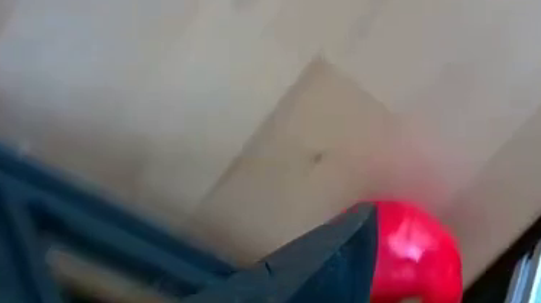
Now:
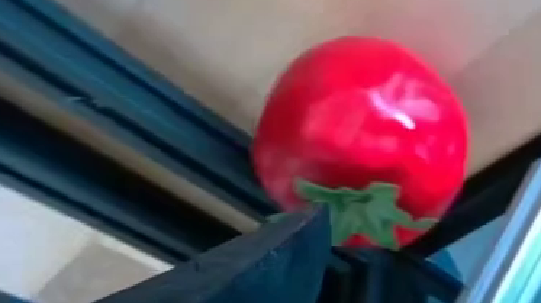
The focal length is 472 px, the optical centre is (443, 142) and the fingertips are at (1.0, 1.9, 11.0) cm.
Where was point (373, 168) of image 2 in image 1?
[399, 292]
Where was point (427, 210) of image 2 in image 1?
out of view
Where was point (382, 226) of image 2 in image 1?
out of view
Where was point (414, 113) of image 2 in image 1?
[421, 247]
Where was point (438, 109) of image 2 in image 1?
[437, 240]
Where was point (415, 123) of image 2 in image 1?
[422, 256]
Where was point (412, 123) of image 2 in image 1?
[419, 257]
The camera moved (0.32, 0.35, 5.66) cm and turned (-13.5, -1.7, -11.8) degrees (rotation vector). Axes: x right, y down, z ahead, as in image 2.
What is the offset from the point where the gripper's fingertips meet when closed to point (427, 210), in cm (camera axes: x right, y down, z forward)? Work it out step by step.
Same point in image 1: out of view, so can't triangulate
Depth ≈ 15.6 cm
Right of the camera = (x − centre x) × depth ÷ focal length = (427 − 443) × 15.6 ÷ 472 = -0.5 cm
Down from the camera = (y − centre y) × depth ÷ focal length = (210 − 142) × 15.6 ÷ 472 = 2.2 cm
From the fingertips = (right, down, depth) − fingertips = (-0.5, 2.2, 15.6) − (1.0, 1.9, 11.0) = (-1.5, 0.3, 4.6) cm
Between the fingers? no
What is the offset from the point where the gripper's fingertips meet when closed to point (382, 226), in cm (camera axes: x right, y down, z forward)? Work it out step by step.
Same point in image 1: out of view, so can't triangulate
Depth ≈ 15.4 cm
Right of the camera = (x − centre x) × depth ÷ focal length = (382 − 443) × 15.4 ÷ 472 = -2.0 cm
Down from the camera = (y − centre y) × depth ÷ focal length = (226 − 142) × 15.4 ÷ 472 = 2.7 cm
From the fingertips = (right, down, depth) − fingertips = (-2.0, 2.7, 15.4) − (1.0, 1.9, 11.0) = (-3.0, 0.8, 4.4) cm
Between the fingers? no
